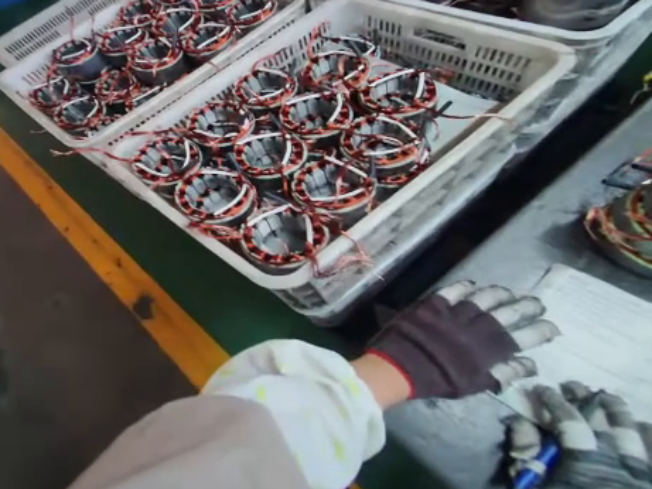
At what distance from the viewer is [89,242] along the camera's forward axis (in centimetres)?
138.3

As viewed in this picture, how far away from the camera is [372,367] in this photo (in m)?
0.52

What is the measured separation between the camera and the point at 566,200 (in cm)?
65.4

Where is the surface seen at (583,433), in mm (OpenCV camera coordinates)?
(199, 194, 511)

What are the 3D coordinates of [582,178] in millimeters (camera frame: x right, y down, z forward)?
(313, -120, 658)

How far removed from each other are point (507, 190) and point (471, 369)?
0.95 m

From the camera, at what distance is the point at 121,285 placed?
4.399 ft

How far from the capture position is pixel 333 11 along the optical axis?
75.6 centimetres

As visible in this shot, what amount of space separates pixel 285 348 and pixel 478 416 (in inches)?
9.32

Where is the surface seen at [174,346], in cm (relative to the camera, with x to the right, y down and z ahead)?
(-41.8, 36.0, 128.2)

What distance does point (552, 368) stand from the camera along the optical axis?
1.925ft

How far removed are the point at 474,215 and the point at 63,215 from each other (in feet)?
4.21

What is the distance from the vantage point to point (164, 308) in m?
1.32

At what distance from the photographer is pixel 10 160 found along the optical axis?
1453 mm

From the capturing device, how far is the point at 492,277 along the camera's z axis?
2.066ft
